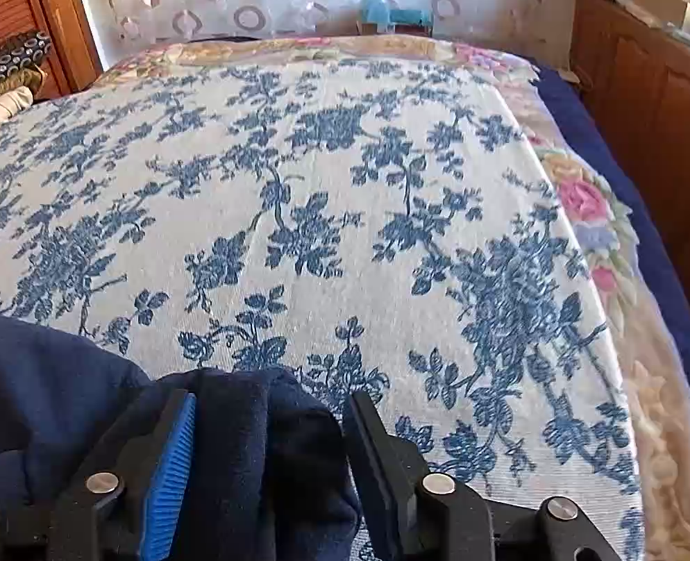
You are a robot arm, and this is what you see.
Is the surface at (111, 400) more in the foreground than the surface at (611, 247)? Yes
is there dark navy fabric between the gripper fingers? Yes, a bunched piece of dark navy fabric sits between them.
Report the point-to-point distance between the bed seen at (343, 181) and the surface at (351, 33). (Unit: centimetres) 195.2
How much further away from here is the surface at (351, 33) than the surface at (145, 81)? (Unit: centimetres) 145.7
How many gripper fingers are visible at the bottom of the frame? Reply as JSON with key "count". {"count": 2}
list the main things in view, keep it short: bed with floral covers, navy cloth, gripper, wooden furniture, patterned backdrop
If I'm looking through this camera, how far away is the bed seen at (343, 181)? (Unit: centimetres) 24.6
